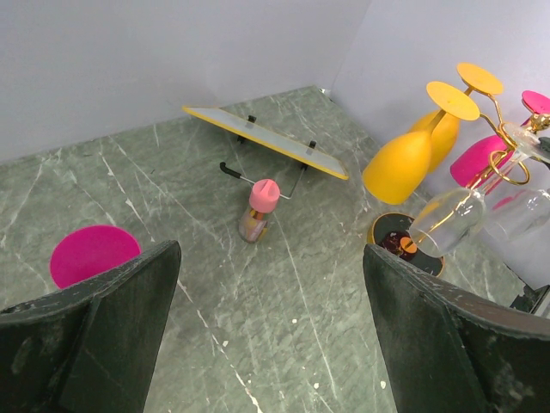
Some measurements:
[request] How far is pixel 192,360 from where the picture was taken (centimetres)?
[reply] 45.0 centimetres
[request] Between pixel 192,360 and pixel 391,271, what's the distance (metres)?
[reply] 0.407 metres
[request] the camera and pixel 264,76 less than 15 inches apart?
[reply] no
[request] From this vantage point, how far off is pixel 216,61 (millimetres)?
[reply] 669 millimetres
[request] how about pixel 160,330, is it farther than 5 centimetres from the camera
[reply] yes
